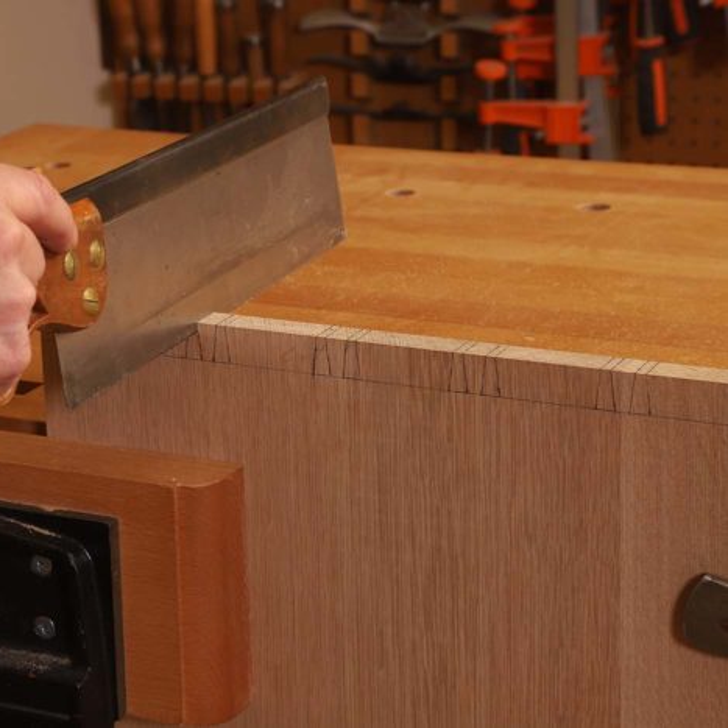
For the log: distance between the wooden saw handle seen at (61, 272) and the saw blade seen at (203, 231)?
Straight-line distance, the wooden saw handle seen at (61, 272) to the saw blade seen at (203, 231): 12.8 centimeters.
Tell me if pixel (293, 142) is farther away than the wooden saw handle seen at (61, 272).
Yep.
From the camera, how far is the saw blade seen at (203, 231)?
Relative to the camera, the saw blade seen at (203, 231) sits at a depth of 121.9 centimeters.
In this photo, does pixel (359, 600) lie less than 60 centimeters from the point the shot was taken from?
Nope.
